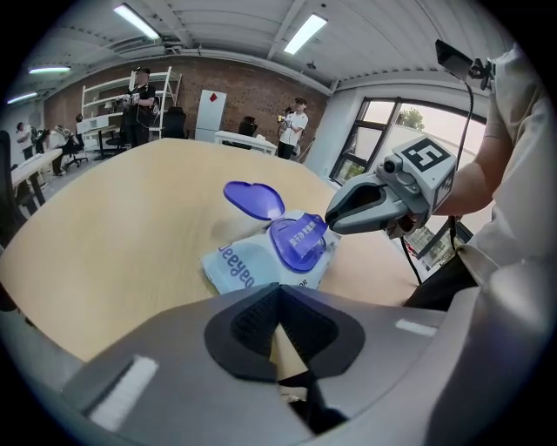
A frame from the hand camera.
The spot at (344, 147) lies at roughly 287 centimetres from the camera.
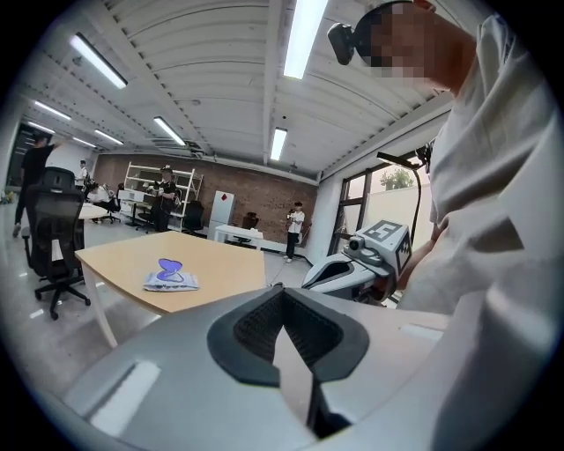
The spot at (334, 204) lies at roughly 356 centimetres from the camera.
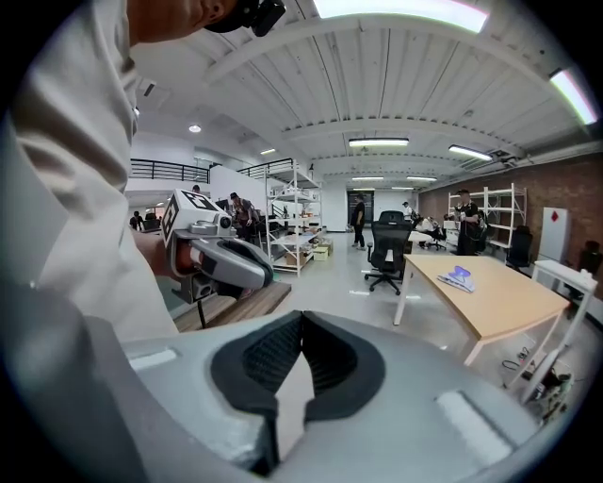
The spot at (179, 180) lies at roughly 552 centimetres from the camera.
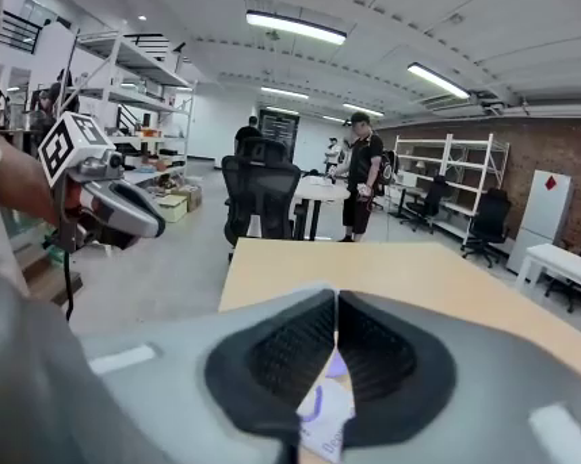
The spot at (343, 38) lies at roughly 170 centimetres from the camera.
